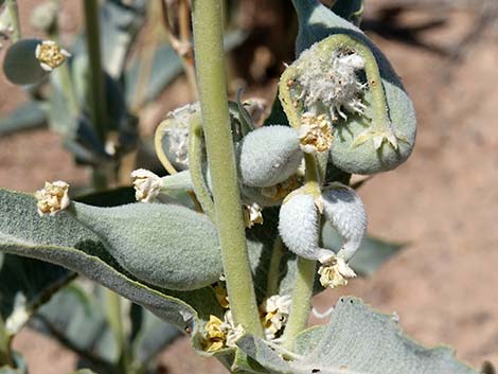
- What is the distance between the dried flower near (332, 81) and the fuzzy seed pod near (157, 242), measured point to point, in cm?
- It's about 7.6 centimetres.
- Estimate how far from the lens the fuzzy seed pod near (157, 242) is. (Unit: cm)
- The camera is 46.4 centimetres from the fuzzy seed pod near (157, 242).
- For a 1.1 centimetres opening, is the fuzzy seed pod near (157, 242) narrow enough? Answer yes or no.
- no
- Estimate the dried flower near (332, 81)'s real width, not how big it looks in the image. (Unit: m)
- Just about 0.022 metres.
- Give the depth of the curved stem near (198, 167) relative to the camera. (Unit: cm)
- 47.1 centimetres, roughly.
